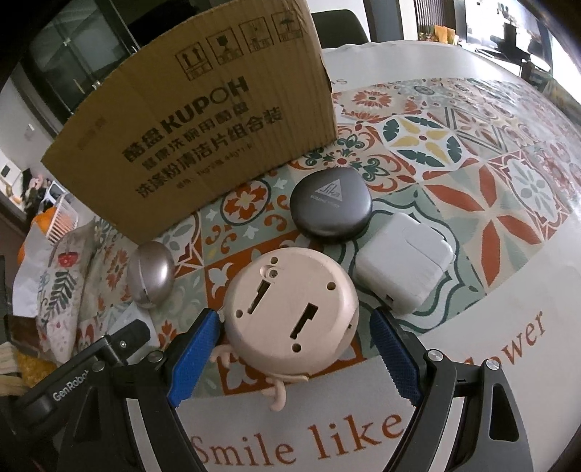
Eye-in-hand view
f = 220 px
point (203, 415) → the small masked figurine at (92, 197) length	can't see any small masked figurine
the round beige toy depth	101 mm
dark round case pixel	(330, 203)
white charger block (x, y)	(403, 269)
